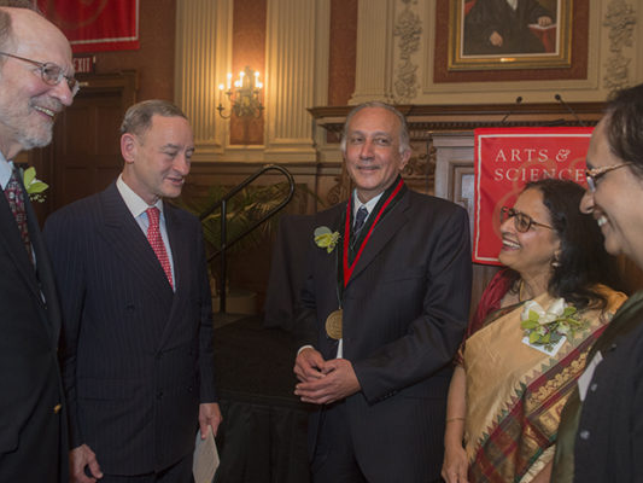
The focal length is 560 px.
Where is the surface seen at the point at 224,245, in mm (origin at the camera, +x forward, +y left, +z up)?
(4523, 784, -34)

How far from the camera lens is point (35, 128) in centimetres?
125

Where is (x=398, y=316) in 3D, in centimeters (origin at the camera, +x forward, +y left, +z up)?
(174, -24, -23)

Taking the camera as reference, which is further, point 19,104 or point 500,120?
point 500,120

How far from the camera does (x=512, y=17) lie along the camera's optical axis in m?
6.15

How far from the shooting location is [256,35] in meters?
6.99

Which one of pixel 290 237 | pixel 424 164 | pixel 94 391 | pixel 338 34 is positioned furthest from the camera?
pixel 338 34

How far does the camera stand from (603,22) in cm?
598

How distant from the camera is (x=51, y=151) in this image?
826 centimetres

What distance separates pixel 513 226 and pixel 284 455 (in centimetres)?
151

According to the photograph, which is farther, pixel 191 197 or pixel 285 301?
pixel 191 197

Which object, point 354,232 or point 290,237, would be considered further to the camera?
point 290,237

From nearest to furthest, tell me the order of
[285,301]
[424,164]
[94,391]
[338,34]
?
[94,391], [285,301], [424,164], [338,34]

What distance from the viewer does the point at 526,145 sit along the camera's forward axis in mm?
3024

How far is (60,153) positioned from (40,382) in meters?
7.99

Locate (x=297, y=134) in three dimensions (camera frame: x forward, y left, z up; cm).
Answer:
(683, 30, 131)

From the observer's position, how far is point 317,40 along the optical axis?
6.77 metres

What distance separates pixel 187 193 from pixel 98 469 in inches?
231

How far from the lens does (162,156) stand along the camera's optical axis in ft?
6.06

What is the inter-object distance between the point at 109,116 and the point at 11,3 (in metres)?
7.25

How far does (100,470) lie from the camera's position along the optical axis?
5.34ft

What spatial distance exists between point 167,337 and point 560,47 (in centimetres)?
583

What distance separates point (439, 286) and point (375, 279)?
20 cm
